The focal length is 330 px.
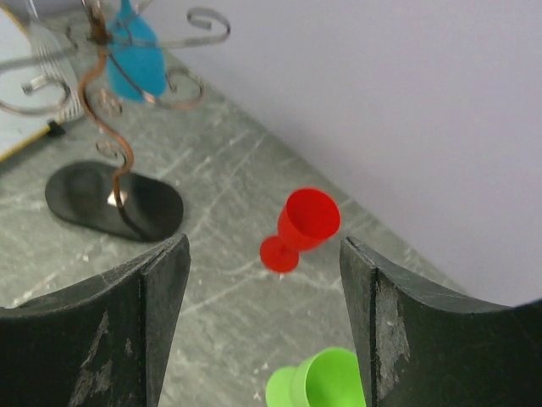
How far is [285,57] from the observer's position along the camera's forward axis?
623 millimetres

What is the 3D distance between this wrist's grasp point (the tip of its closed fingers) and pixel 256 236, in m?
0.470

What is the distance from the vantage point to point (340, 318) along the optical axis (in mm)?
581

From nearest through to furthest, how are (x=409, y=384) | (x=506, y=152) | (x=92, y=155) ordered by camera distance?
(x=409, y=384) → (x=506, y=152) → (x=92, y=155)

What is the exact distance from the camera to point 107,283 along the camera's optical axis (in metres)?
0.087

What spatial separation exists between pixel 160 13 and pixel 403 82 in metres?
0.566

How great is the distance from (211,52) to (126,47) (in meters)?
0.342

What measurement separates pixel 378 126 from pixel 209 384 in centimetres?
49.4

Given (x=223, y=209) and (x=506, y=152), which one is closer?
(x=506, y=152)

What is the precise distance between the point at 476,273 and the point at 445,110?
0.341 meters

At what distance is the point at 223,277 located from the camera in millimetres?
557

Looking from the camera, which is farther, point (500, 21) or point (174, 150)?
point (174, 150)

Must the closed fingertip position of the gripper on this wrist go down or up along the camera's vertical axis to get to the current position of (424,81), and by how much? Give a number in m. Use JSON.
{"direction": "up", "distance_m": 0.195}

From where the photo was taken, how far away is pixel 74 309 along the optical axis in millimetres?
63

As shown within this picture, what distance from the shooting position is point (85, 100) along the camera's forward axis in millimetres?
386

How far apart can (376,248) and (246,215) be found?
0.901 feet

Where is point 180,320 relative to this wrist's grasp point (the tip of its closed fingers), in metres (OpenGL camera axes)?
(-0.143, -0.163, -0.354)

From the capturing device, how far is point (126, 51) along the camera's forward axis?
0.423m

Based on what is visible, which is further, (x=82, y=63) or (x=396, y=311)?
(x=82, y=63)

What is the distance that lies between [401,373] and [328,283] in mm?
544

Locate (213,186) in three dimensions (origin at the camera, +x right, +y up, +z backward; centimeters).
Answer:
(-12.3, 2.7, -64.3)

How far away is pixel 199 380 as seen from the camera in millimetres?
469

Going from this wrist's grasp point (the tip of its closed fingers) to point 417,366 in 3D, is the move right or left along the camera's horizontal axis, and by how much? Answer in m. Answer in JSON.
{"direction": "right", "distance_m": 0.034}

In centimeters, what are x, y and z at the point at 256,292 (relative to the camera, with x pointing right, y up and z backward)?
(-3.6, -15.4, -56.0)

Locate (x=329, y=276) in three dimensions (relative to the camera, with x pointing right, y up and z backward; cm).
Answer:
(9.7, -14.0, -61.7)

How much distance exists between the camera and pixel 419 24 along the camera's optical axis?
45.5 cm

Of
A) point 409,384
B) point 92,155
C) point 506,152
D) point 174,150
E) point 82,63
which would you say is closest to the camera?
point 409,384
